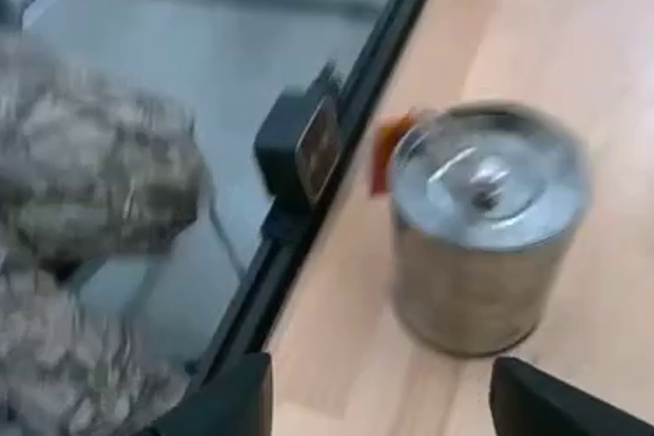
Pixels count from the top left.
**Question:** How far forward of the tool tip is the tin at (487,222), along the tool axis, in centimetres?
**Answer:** 10.5 centimetres

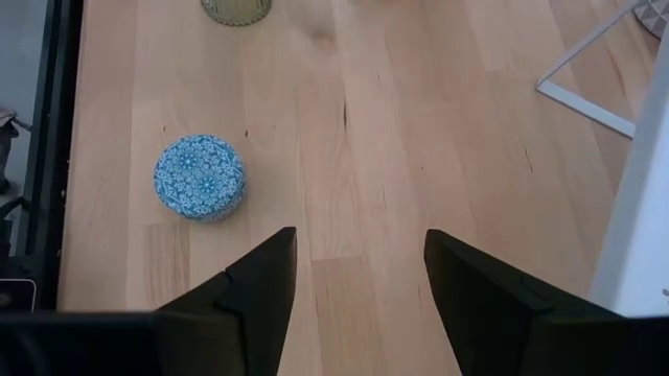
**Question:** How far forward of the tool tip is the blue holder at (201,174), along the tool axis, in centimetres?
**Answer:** 13.2 centimetres

